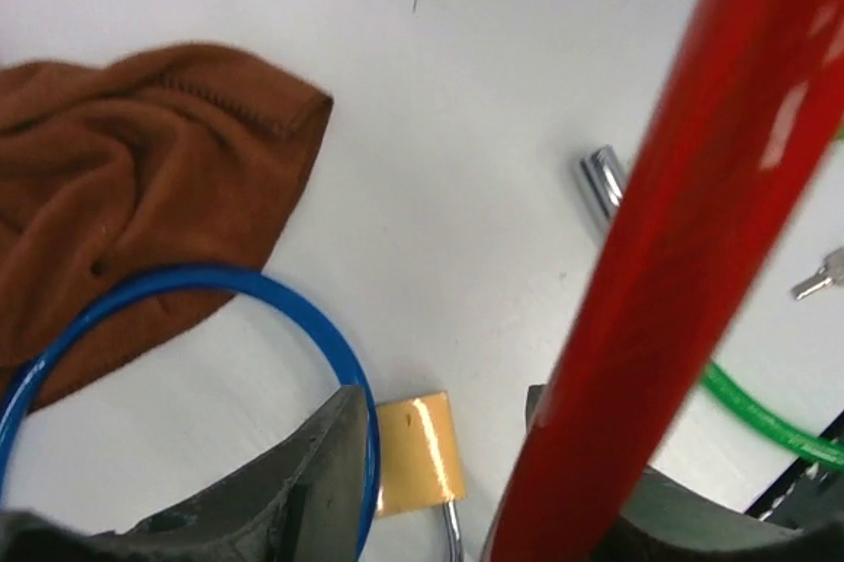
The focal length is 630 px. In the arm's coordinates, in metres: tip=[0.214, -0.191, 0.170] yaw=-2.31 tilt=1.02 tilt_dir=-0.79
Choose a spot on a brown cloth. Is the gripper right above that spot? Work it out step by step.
Brown cloth: pixel (32, 183)
Spot straight below the gripper: (425, 402)
Offset right in the image ≈ -0.177 m
Offset up in the image ≈ 0.097 m
Image right, in the arm's axes = (cos(yaw), sin(yaw)) = (cos(-2.31), sin(-2.31)) = (-0.674, -0.739)
Image up, in the arm's axes = (-sin(yaw), cos(yaw)) = (0.739, -0.674)
Move = offset right × image right + offset up × image up = -0.177 × (-0.674, -0.739) + 0.097 × (0.739, -0.674) = (0.191, 0.065) m
New position = tip + move = (0.214, -0.191) + (0.191, 0.065) = (0.405, -0.126) m
Distance to move = √(0.191² + 0.065²) = 0.202 m
Lined up (within 0.02 m)? 0.202 ≥ 0.02, so no
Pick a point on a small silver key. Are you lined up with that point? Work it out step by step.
Small silver key: pixel (841, 270)
Spot straight below the gripper: (425, 402)
Offset right in the image ≈ 0.220 m
Offset up in the image ≈ 0.068 m
Image right, in the arm's axes = (cos(yaw), sin(yaw)) = (cos(-2.31), sin(-2.31)) = (-0.674, -0.739)
Image up, in the arm's axes = (-sin(yaw), cos(yaw)) = (0.739, -0.674)
Move = offset right × image right + offset up × image up = 0.220 × (-0.674, -0.739) + 0.068 × (0.739, -0.674) = (-0.098, -0.208) m
New position = tip + move = (0.214, -0.191) + (-0.098, -0.208) = (0.116, -0.399) m
Distance to move = √((-0.098)² + (-0.208)²) = 0.230 m
Lined up (within 0.02 m)? 0.230 ≥ 0.02, so no
